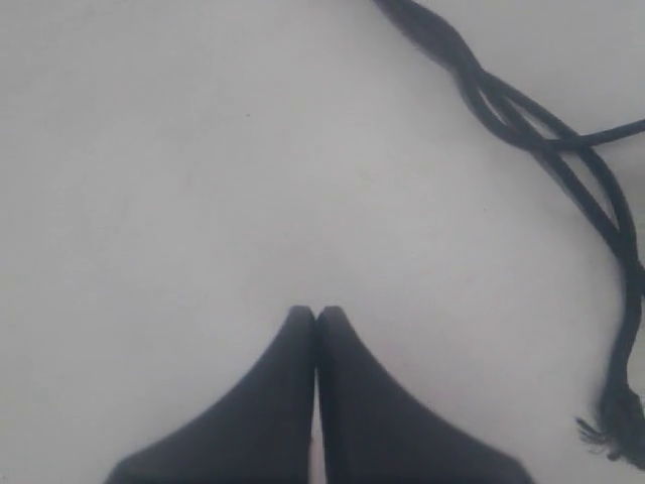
Point (385, 328) is how far from the camera in cm? No need to be exact. Answer: Around 24 cm
What distance separates point (416, 298) from the camera in cm? No need to be exact. Answer: Around 25 cm
Point (216, 78) from point (333, 270), distance in cm? No need to be exact. Answer: Around 15 cm
